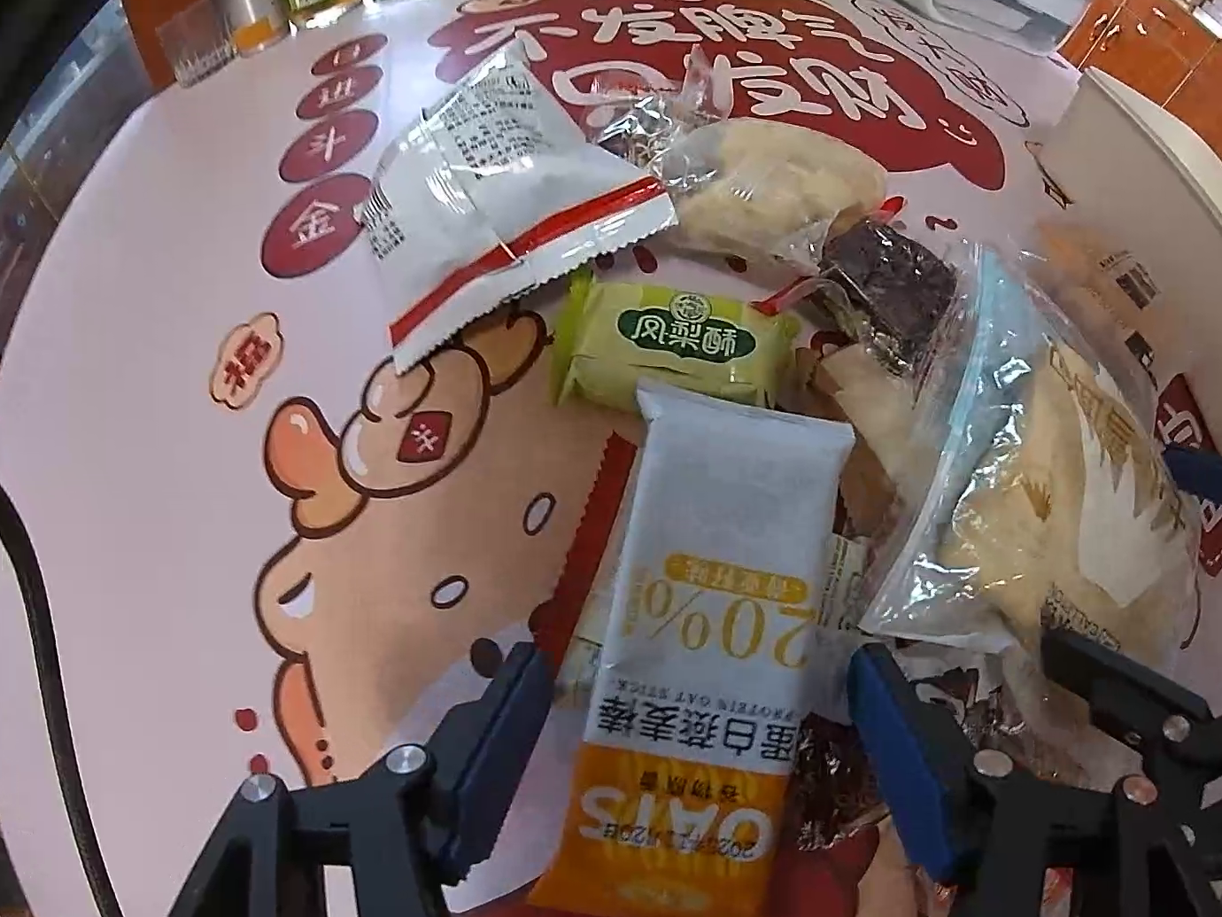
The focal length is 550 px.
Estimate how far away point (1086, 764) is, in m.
0.124
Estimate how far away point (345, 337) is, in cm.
14.6
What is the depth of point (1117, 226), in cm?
21.1
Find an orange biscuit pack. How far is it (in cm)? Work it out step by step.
Position in the image: (698, 691)
Edges: (604, 645), (807, 688)
Apparent size = √((807 - 604)² + (688 - 645)²) = 208 px
Real size ≈ 4.0 cm
Depth = focal length × real size / apparent size = 550 × 4.0 / 208 = 10.6 cm
